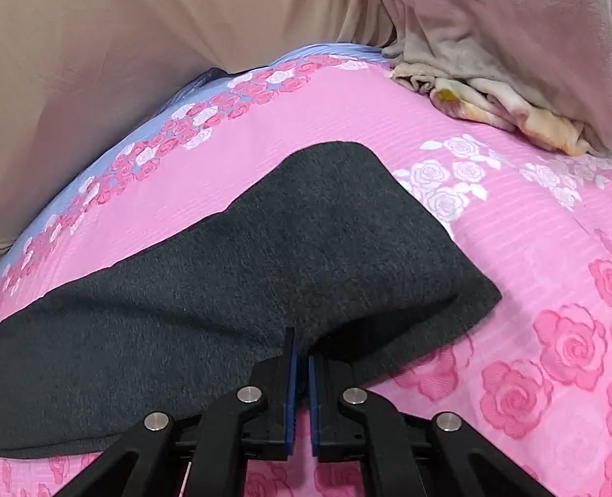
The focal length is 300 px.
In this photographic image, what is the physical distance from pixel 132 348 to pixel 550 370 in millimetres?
186

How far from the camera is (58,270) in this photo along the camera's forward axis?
0.835 ft

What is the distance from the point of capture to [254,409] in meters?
0.070

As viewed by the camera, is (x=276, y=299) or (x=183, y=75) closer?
(x=276, y=299)

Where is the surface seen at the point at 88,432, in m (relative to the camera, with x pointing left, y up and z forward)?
(0.115, -0.096, 0.106)

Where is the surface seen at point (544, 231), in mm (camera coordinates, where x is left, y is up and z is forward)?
(-111, 9, 109)

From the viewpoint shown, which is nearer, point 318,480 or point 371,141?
point 318,480

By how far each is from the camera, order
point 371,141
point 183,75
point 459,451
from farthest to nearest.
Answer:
1. point 183,75
2. point 371,141
3. point 459,451

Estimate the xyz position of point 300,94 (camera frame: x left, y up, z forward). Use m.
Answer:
(0.005, 0.155, 0.275)

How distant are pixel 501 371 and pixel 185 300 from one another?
0.452 feet

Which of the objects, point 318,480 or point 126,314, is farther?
point 126,314

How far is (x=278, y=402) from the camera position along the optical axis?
0.074m

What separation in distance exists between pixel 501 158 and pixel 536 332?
108mm

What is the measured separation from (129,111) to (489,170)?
495mm

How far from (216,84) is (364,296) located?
1.348 feet

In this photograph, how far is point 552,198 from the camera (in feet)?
0.397

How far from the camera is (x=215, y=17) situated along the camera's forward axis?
292 millimetres

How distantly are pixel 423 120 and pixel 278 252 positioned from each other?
149mm

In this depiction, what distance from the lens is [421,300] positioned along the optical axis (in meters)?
0.101

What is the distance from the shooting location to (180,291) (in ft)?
0.453

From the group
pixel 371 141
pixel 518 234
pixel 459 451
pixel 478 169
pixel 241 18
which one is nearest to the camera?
pixel 459 451

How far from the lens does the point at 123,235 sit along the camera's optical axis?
0.761 ft

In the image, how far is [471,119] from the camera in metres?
0.222
